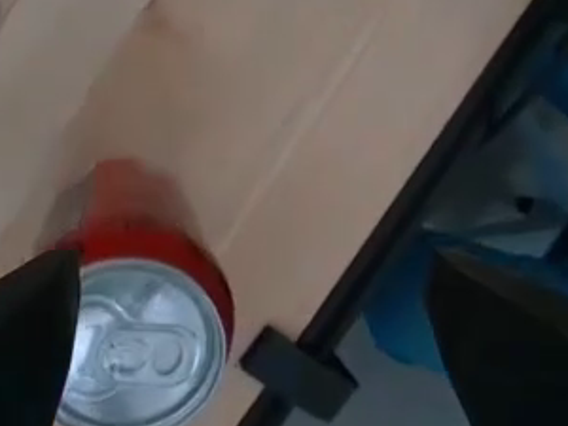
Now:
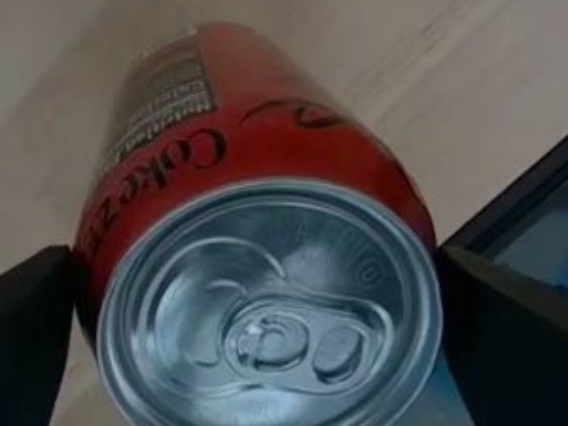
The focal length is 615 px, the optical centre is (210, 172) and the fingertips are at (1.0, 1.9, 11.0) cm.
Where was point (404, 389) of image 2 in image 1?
[213, 375]
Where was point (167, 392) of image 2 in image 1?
[75, 399]
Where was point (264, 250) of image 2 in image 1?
[115, 302]
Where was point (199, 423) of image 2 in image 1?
[98, 417]
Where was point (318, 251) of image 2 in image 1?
[149, 299]
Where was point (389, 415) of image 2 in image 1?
[207, 394]
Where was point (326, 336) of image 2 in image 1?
[159, 348]
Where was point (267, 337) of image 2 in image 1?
[124, 354]
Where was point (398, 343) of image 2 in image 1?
[206, 348]
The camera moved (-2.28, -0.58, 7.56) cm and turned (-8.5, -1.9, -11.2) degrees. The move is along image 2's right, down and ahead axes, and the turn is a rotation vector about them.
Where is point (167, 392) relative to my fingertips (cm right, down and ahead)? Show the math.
Match in image 1: (75, 399)
Lens distortion: small
Corrected for the turn = (75, 399) rotated by (8.5, 1.9, 11.2) degrees = (70, 273)
Parallax in y = 273 - 392 = -119 px
Pixels from centre = 273 - 172 = 101 px
Depth = (focal length * move down - pixels from centre * move ahead) / parallax = (615 * (-0.58) - 101 * 7.56) / (-119) = (-356.7 - 763.56) / (-119) = -1120.26 / (-119) = 9.4 cm
Right of the camera = (x - centre x) * depth / focal length = (167 - 210) * 9.4 / 615 = -0.7 cm
Down from the camera = (y - centre y) * depth / focal length = (392 - 172) * 9.4 / 615 = 3.4 cm
From the fingertips = (right, down, depth) - fingertips = (-0.7, 3.4, 9.4) - (1.0, 1.9, 11.0) = (-1.7, 1.5, -1.6) cm
Between the fingers? yes
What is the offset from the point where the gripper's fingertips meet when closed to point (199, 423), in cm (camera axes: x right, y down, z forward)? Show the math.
Match in image 1: (98, 417)
Lens distortion: small
Corrected for the turn = (98, 417) rotated by (8.5, 1.9, 11.2) degrees = (89, 293)
Parallax in y = 293 - 423 = -130 px
Pixels from centre = 293 - 172 = 121 px
Depth = (focal length * move down - pixels from centre * move ahead) / parallax = (615 * (-0.58) - 121 * 7.56) / (-130) = (-356.7 - 914.76) / (-130) = -1271.46 / (-130) = 9.8 cm
Right of the camera = (x - centre x) * depth / focal length = (199 - 210) * 9.8 / 615 = -0.2 cm
Down from the camera = (y - centre y) * depth / focal length = (423 - 172) * 9.8 / 615 = 4.0 cm
From the fingertips = (right, down, depth) - fingertips = (-0.2, 4.0, 9.8) - (1.0, 1.9, 11.0) = (-1.2, 2.1, -1.2) cm
Between the fingers? maybe
